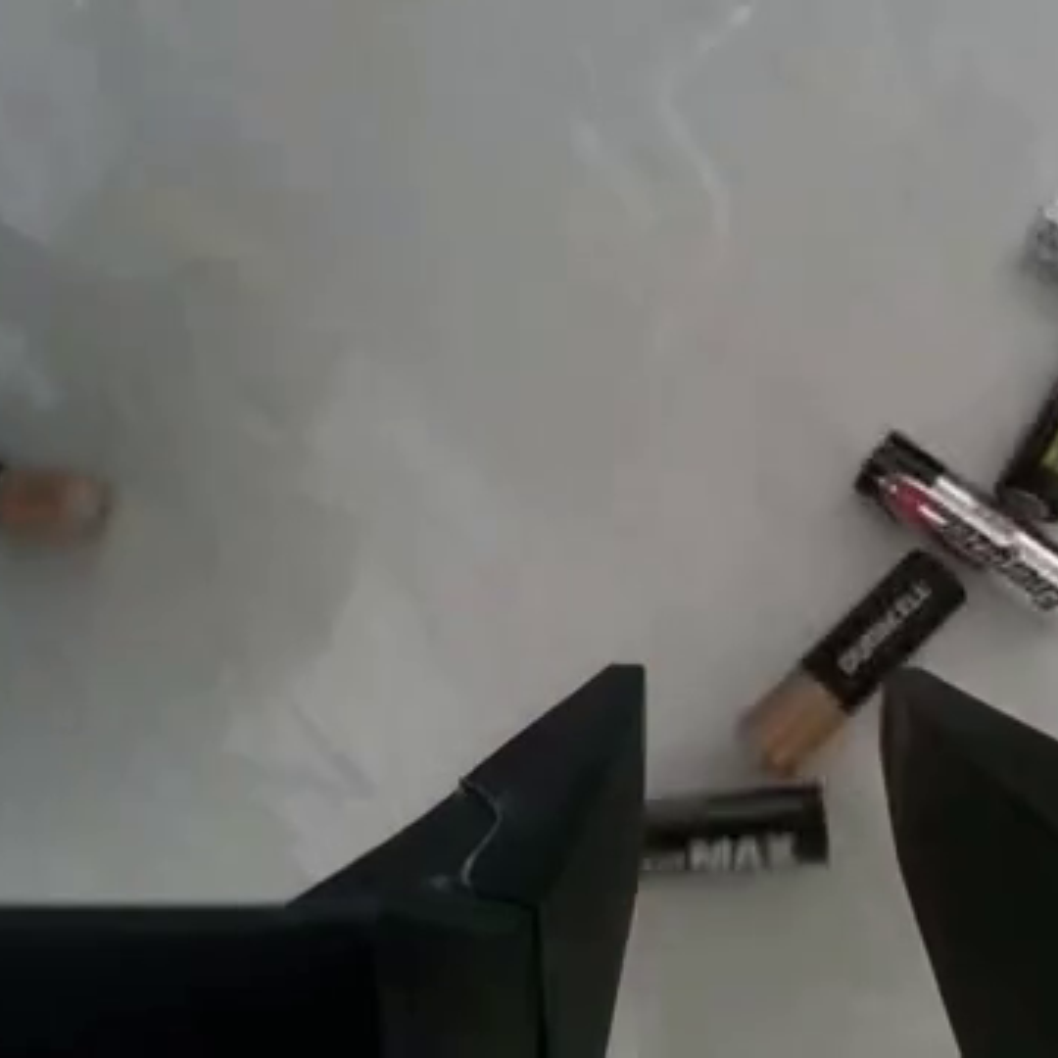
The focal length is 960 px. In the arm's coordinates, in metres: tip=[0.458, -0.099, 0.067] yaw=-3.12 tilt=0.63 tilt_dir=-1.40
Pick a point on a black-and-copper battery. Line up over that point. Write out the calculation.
Black-and-copper battery: at (742, 833)
Going straight down, the gripper lands at: (765, 731)
Gap right in the picture ≈ -0.004 m
Gap up in the picture ≈ -0.017 m
Picture right, in the arm's axes = (cos(yaw), sin(yaw)) = (cos(-3.12), sin(-3.12)) = (-1.000, -0.022)
Picture up, in the arm's axes = (-sin(yaw), cos(yaw)) = (0.022, -1.000)
Move = gap right × picture right + gap up × picture up = -0.004 × (-1.000, -0.022) + (-0.017) × (0.022, -1.000) = (0.004, 0.017) m
New position = tip + move = (0.458, -0.099) + (0.004, 0.017) = (0.462, -0.082) m
Distance to move = √(0.004² + 0.017²) = 0.017 m
Lined up already (within 0.02 m)? 0.017 < 0.02, so yes
